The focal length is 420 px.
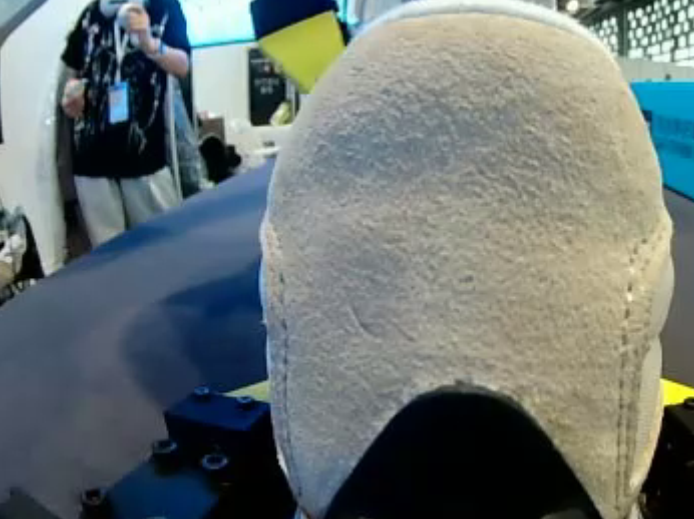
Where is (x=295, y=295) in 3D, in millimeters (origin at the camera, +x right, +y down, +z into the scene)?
(-8, 6, 68)

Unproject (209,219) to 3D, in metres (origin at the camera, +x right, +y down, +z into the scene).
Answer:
(-0.155, -0.040, 0.452)

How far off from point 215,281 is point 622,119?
0.275 m

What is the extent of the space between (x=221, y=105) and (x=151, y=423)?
434.8 cm

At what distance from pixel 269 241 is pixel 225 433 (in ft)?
0.129

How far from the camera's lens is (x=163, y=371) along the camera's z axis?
0.190 m

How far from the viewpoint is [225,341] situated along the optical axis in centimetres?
21.3

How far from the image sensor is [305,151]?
0.217 feet

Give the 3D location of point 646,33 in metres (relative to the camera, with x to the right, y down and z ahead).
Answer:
(4.866, -3.893, 5.044)

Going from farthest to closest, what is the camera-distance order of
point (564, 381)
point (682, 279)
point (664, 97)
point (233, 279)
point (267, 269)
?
point (664, 97) → point (233, 279) → point (682, 279) → point (267, 269) → point (564, 381)

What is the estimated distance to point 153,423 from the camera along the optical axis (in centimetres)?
15.5

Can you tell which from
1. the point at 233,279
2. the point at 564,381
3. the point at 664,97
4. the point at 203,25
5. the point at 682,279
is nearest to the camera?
the point at 564,381

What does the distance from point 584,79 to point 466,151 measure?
22mm

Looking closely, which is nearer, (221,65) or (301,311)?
(301,311)

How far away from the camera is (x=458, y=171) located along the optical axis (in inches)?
2.18

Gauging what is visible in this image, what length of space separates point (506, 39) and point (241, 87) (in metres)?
4.815

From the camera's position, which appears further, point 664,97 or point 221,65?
point 221,65

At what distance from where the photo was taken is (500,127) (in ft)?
0.174

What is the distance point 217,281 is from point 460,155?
26.0cm

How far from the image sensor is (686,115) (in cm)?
34.0

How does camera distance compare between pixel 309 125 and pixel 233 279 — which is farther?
pixel 233 279

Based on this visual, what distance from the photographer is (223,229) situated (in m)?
0.407

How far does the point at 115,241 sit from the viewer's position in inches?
15.93
